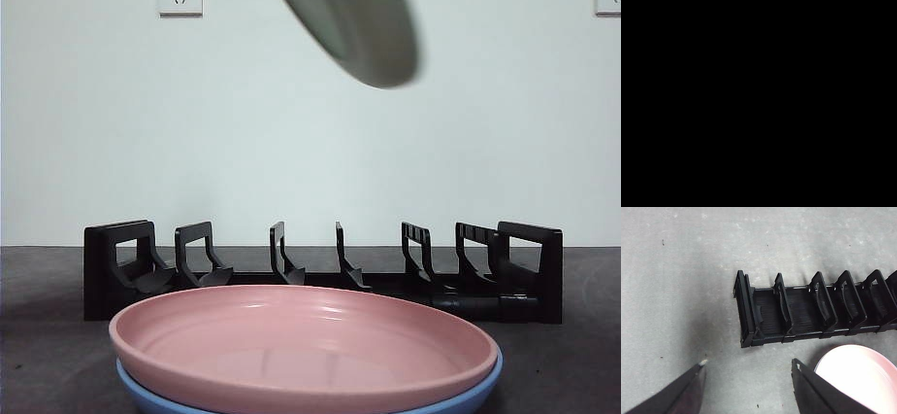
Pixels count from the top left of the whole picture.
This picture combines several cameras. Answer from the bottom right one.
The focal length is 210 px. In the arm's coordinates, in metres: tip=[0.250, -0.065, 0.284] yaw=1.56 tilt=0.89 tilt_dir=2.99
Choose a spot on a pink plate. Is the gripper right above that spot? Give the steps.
Pink plate: at (855, 374)
Going straight down, the gripper lands at: (724, 413)
Error right in the picture ~ 0.249 m
Error up in the picture ~ 0.073 m
Picture right, in the arm's axes = (cos(yaw), sin(yaw)) = (cos(1.56), sin(1.56)) = (0.011, 1.000)
Picture up, in the arm's axes = (-sin(yaw), cos(yaw)) = (-1.000, 0.011)
Move = error right * picture right + error up * picture up = 0.249 * (0.011, 1.000) + 0.073 * (-1.000, 0.011) = (-0.070, 0.250) m
New position = tip + move = (0.250, -0.065) + (-0.070, 0.250) = (0.180, 0.185) m
Distance to move = sqrt((-0.070)**2 + 0.250**2) = 0.260 m
Lined up (within 0.02 m)? 0.260 >= 0.02, so no
